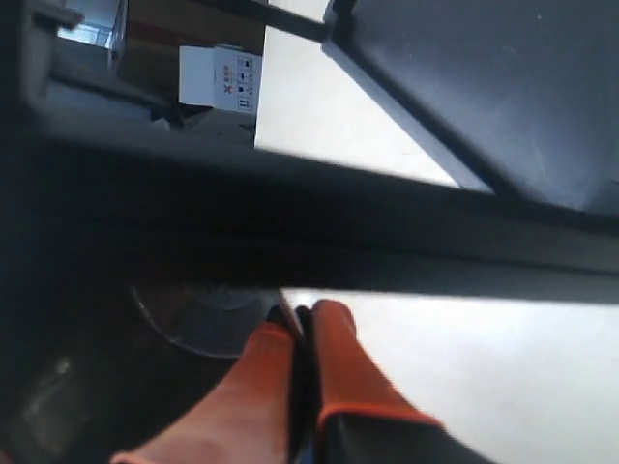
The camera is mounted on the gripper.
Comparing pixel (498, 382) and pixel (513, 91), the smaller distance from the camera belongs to pixel (513, 91).
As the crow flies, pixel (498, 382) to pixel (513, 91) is 11.0 inches.
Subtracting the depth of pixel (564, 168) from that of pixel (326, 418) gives -3.4 inches.
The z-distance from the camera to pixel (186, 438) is 2.5 inches.
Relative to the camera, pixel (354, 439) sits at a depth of 2.5 inches.
